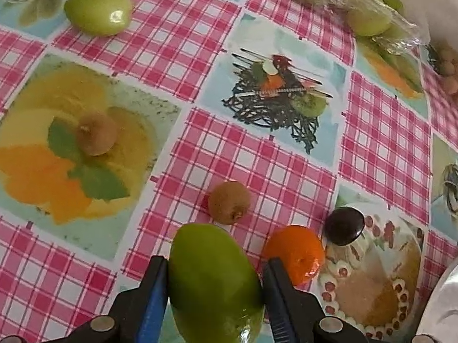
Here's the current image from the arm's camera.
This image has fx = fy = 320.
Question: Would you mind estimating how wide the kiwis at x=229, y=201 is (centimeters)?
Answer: 2.6 centimeters

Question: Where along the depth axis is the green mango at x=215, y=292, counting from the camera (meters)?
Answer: 0.103 meters

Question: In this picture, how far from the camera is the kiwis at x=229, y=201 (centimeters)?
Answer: 17.9 centimeters

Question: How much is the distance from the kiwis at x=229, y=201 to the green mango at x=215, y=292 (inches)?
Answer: 3.2 inches

